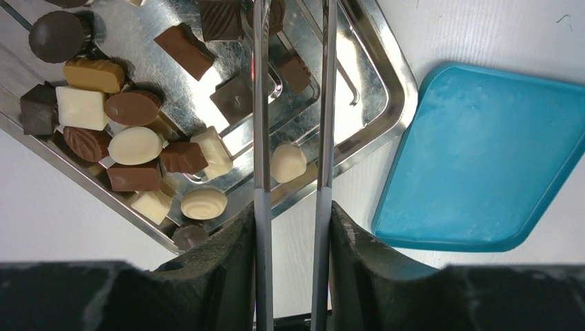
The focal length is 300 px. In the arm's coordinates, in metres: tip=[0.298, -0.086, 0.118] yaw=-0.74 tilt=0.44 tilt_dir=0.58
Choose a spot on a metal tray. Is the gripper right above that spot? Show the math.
Metal tray: at (377, 85)
Going straight down, the gripper lands at: (278, 132)
Gap right in the picture: about 0.079 m
Gap up in the picture: about 0.036 m
Picture right, in the arm's axes = (cos(yaw), sin(yaw)) = (cos(-0.74), sin(-0.74)) = (0.738, -0.674)
Picture up, in the arm's axes = (-sin(yaw), cos(yaw)) = (0.674, 0.738)
Move = gap right * picture right + gap up * picture up = 0.079 * (0.738, -0.674) + 0.036 * (0.674, 0.738) = (0.083, -0.027) m
Goal = tip + move = (0.298, -0.086) + (0.083, -0.027) = (0.381, -0.113) m
Length of the move = sqrt(0.083^2 + (-0.027)^2) = 0.087 m
Lined up (within 0.02 m)? 0.087 >= 0.02, so no
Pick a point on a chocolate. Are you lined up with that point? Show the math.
Chocolate: at (59, 37)
Going straight down, the gripper lands at: (278, 132)
Gap right in the picture: about -0.132 m
Gap up in the picture: about 0.075 m
Picture right, in the arm's axes = (cos(yaw), sin(yaw)) = (cos(-0.74), sin(-0.74)) = (0.738, -0.674)
Picture up, in the arm's axes = (-sin(yaw), cos(yaw)) = (0.674, 0.738)
Move = gap right * picture right + gap up * picture up = -0.132 * (0.738, -0.674) + 0.075 * (0.674, 0.738) = (-0.047, 0.144) m
Goal = tip + move = (0.298, -0.086) + (-0.047, 0.144) = (0.251, 0.058) m
Length of the move = sqrt((-0.047)^2 + 0.144^2) = 0.151 m
Lined up (within 0.02 m)? 0.151 >= 0.02, so no
